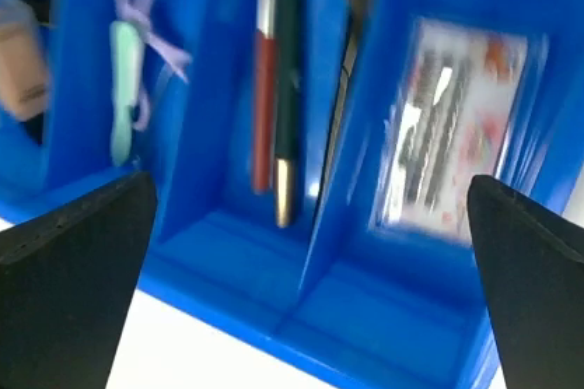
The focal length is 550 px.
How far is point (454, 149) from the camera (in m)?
0.289
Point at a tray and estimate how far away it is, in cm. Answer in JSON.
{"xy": [402, 374], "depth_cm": 24.7}
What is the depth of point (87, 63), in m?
0.323
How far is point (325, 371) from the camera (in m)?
0.244
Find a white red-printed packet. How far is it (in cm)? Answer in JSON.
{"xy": [451, 129], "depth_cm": 28.8}
